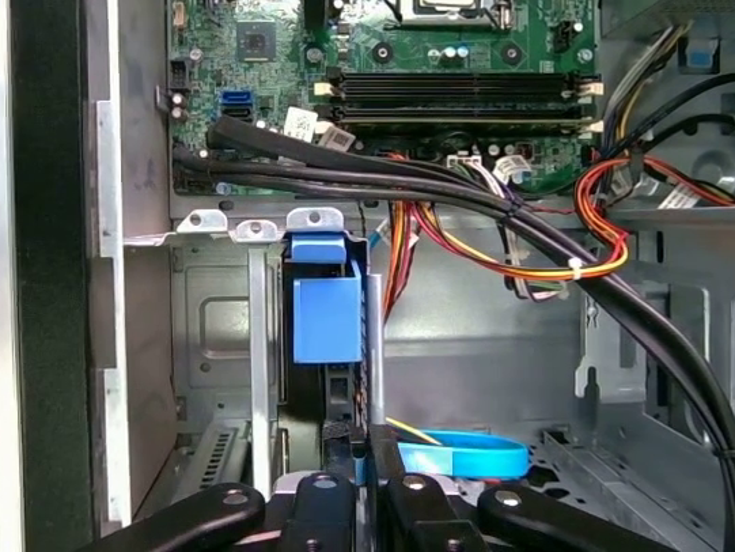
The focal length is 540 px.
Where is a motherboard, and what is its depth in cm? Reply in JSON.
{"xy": [425, 25], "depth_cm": 30.6}
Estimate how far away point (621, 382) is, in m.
0.273
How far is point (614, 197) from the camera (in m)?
0.300
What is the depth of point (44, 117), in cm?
14.6
